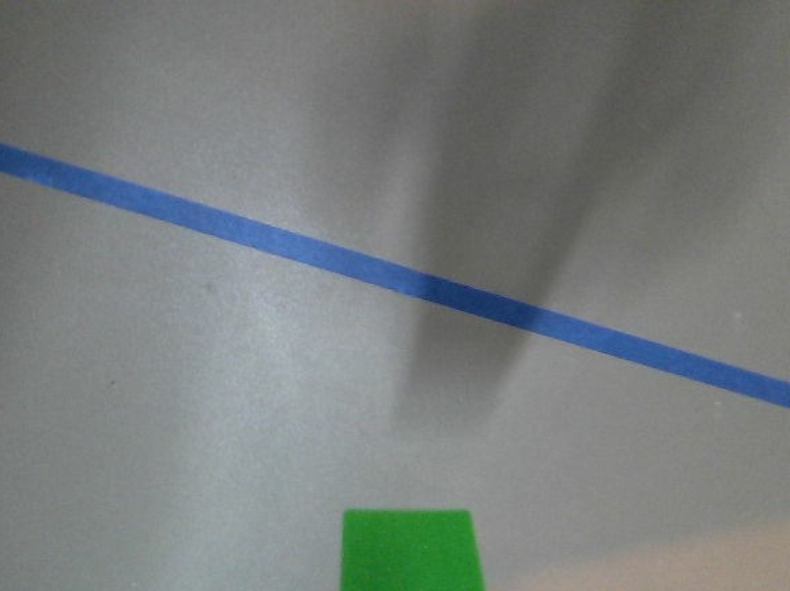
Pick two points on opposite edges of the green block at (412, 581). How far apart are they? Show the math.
Physical span ~ 3.2 cm
Endpoints: (341, 581), (482, 581)
Span in pixels = 482 - 341 = 141 px
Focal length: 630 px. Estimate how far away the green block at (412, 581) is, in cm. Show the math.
Distance from the camera = focal length * physical span / span in pixels = 630 * 3.2 / 141 = 14.3 cm
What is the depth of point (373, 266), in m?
0.224
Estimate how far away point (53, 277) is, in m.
0.230
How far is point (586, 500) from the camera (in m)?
0.267
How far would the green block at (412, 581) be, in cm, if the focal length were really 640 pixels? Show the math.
Distance from the camera = focal length * physical span / span in pixels = 640 * 3.2 / 141 = 14.5 cm
